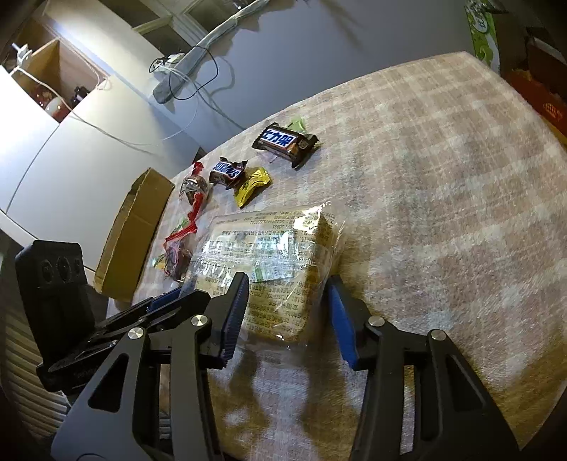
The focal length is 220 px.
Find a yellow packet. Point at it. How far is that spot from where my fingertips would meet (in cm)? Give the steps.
Where the fingertips would meet: pixel (286, 284), depth ≈ 12.9 cm
Yellow packet: pixel (258, 178), depth ≈ 22.4 cm
Forward = object depth - fingertip depth = 22.4 - 12.9 = 9.5 cm
Right of the fingertips ≈ -2.8 cm
Down from the fingertips ≈ -8.4 cm
Total distance = sqrt(forward^2 + right^2 + down^2) = sqrt(9.5^2 + (-2.8)^2 + (-8.4)^2) = 13.0 cm
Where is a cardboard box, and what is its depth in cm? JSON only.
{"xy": [121, 265], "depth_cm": 28.2}
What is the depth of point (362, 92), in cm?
20.7
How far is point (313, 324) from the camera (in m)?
0.11
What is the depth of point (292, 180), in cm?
20.3
